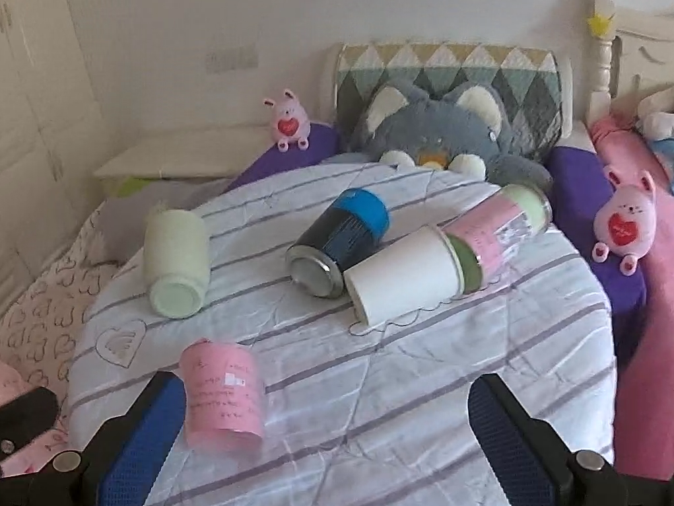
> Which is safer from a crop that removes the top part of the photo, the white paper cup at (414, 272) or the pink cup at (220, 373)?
the pink cup
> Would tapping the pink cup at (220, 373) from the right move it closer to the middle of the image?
no
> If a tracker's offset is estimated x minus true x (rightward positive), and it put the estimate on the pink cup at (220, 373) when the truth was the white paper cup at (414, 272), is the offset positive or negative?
negative
